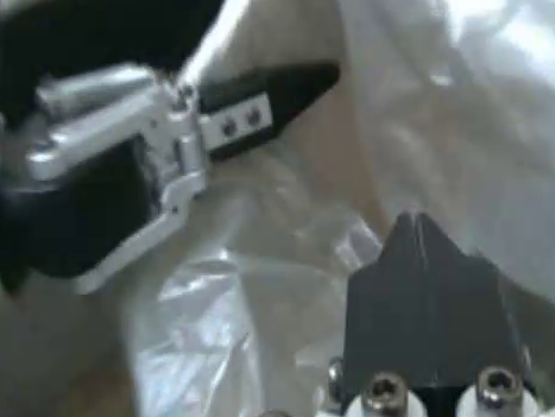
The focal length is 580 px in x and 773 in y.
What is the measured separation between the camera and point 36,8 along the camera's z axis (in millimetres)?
429

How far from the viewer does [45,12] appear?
1.427ft

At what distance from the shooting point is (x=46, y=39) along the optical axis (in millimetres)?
449

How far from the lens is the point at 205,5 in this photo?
0.51 m
